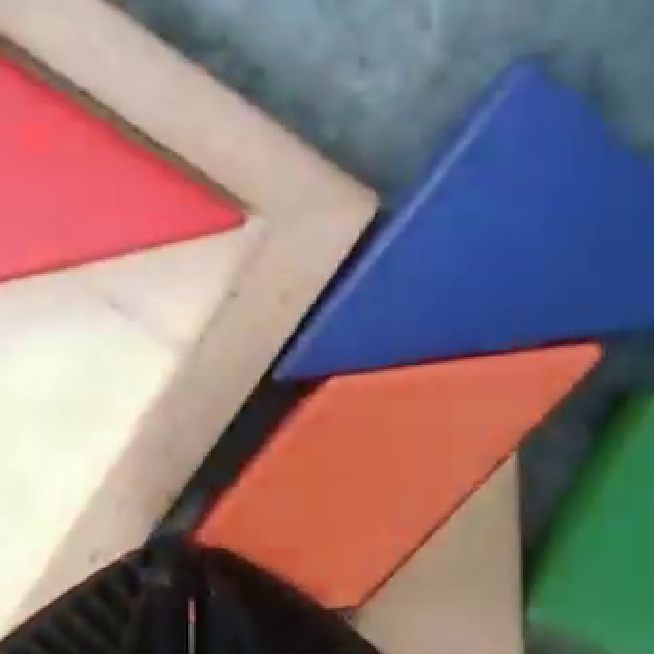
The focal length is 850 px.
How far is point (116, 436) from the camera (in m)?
0.113
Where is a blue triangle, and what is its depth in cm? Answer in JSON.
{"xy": [523, 227], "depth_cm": 10.0}
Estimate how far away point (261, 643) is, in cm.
10.4
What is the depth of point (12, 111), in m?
0.097
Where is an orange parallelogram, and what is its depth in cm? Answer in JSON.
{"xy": [390, 464], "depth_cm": 11.2}
